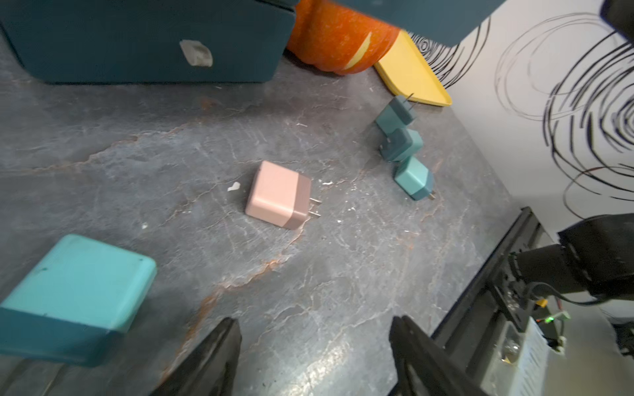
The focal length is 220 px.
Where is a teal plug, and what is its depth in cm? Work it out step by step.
Location: (414, 178)
Opposite edges: (406, 191), (428, 169)
Apparent size = √((428 − 406)² + (191 − 169)²) = 31 px
Actual size ≈ 4.2 cm
Depth = focal length × actual size ÷ apparent size = 220 × 4.2 ÷ 31 = 29.8 cm
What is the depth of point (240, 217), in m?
0.174
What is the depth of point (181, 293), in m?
0.135
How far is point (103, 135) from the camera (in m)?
0.150
